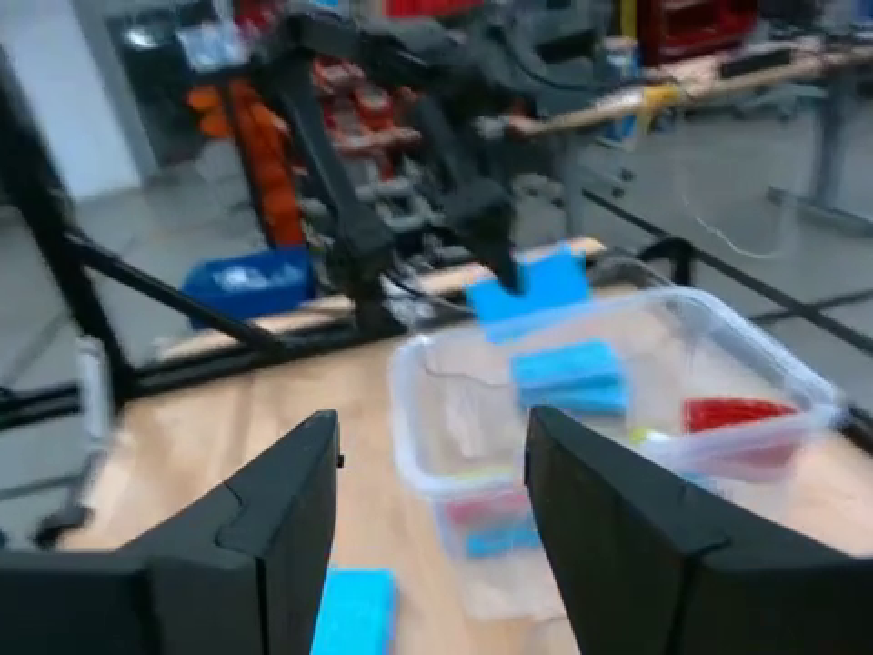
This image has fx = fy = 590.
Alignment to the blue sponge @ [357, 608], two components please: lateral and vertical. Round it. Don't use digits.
Left two centimetres, down twenty-nine centimetres.

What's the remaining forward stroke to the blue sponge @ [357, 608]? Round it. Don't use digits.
Twenty-three centimetres.

